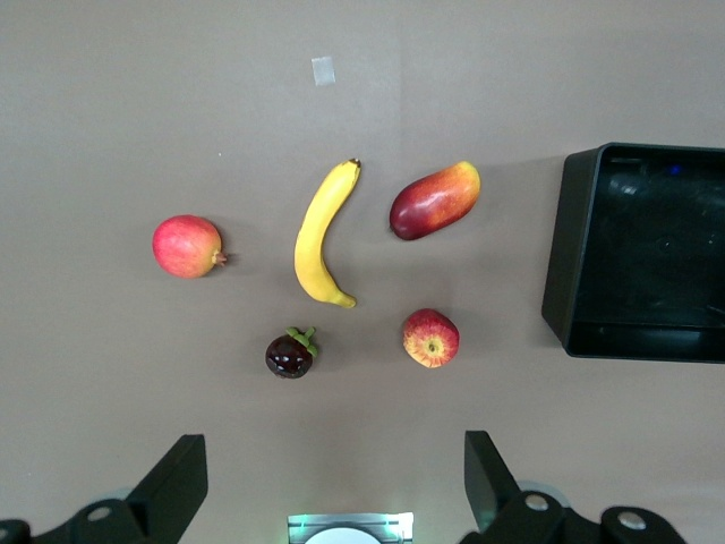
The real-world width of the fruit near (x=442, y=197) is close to 6.1 cm.
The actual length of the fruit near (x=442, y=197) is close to 11.5 cm.
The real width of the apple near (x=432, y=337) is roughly 7.5 cm.
